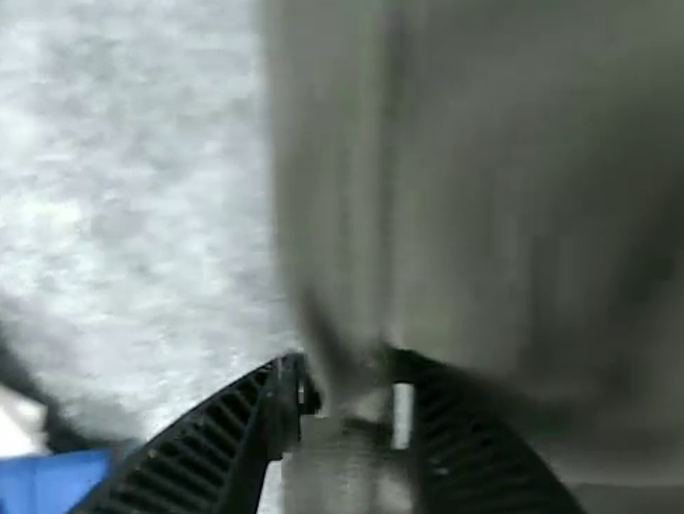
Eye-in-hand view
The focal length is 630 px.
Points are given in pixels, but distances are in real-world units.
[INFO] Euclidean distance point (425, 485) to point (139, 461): 4.3 cm.
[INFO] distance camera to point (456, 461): 9.5 cm.
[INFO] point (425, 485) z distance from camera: 9.0 cm.
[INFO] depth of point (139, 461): 9.5 cm.
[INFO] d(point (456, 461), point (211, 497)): 3.6 cm.
